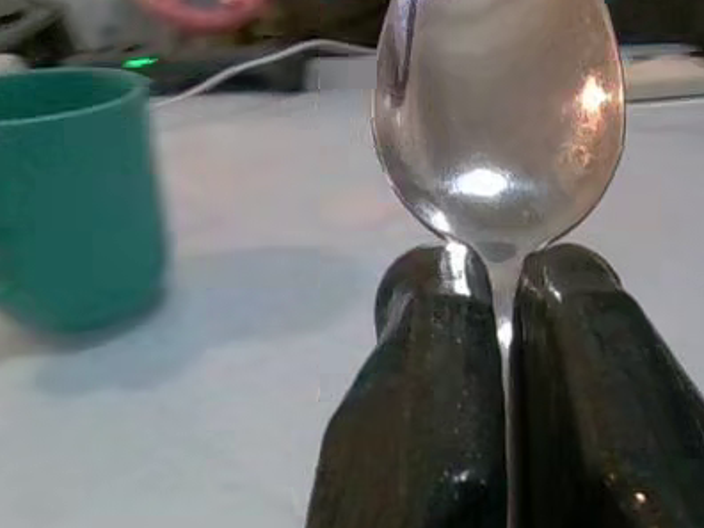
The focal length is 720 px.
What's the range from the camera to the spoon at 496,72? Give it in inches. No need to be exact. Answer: 4 inches.
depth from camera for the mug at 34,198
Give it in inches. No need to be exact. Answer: 10 inches.
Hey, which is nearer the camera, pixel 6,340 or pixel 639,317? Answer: Pixel 639,317.
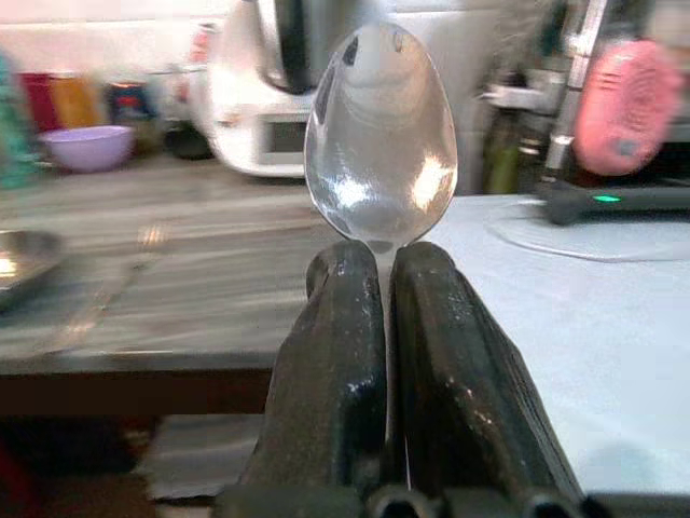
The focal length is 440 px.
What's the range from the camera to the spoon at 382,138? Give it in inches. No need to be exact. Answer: 5 inches.
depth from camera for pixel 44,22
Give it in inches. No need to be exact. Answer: 32 inches.
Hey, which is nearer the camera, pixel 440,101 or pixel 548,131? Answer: Pixel 440,101.
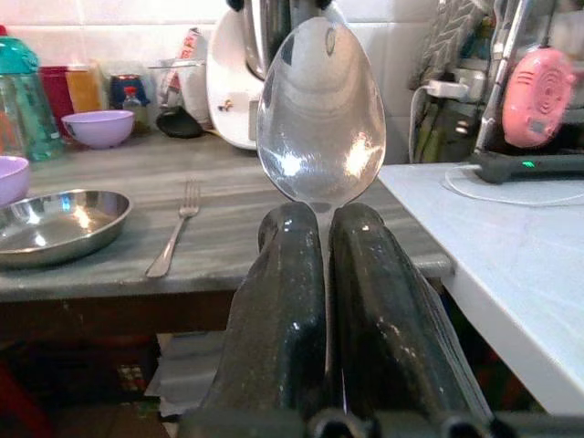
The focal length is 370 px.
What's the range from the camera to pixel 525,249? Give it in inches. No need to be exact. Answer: 14 inches.
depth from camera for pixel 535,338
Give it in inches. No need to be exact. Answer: 10 inches.
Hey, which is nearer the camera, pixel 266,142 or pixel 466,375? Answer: Pixel 466,375.
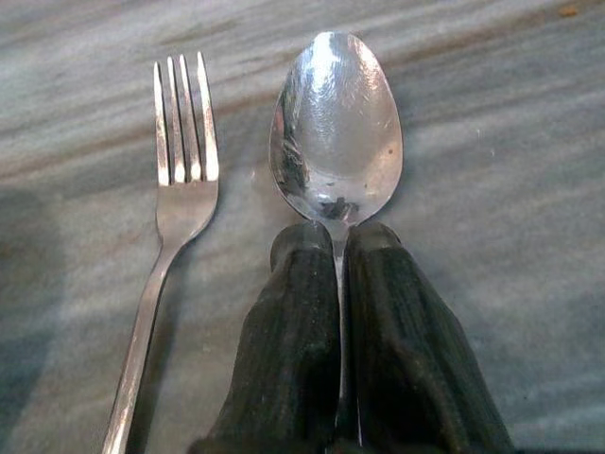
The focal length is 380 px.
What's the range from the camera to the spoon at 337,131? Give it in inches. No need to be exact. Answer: 4 inches.
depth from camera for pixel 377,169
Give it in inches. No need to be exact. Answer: 4 inches.
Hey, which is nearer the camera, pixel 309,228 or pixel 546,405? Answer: Pixel 546,405.
